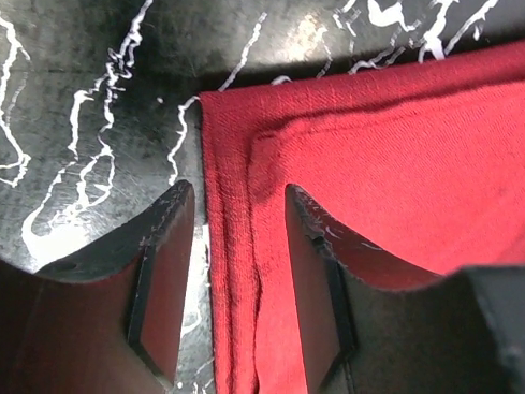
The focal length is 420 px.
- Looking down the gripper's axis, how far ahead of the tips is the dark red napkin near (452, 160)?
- 0.038 meters
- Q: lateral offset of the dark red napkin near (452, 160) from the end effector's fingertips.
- 0.098 meters right
